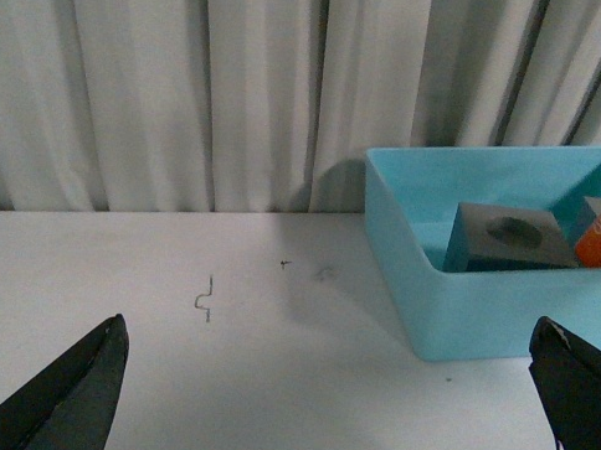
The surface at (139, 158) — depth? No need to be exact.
about 570mm
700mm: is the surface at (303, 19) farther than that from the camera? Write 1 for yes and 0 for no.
0
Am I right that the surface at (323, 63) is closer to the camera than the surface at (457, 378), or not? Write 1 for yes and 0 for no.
0
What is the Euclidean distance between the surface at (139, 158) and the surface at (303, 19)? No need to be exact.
about 242mm
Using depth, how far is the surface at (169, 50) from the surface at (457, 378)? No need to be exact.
about 416mm
